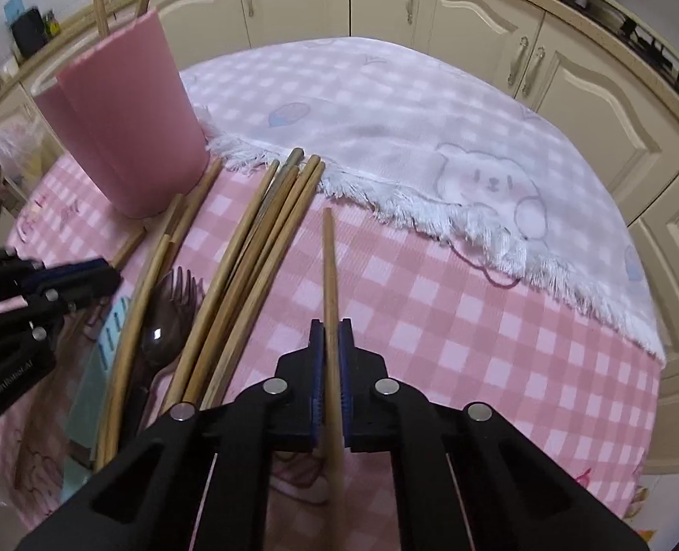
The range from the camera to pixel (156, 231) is 6.1 in.
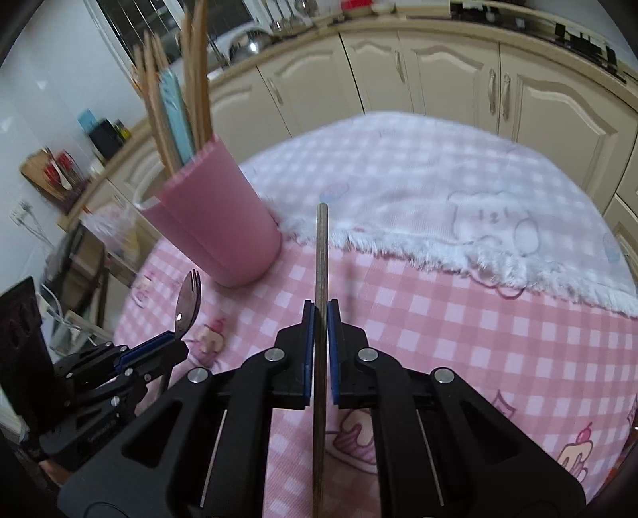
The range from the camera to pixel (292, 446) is 4.6 in.
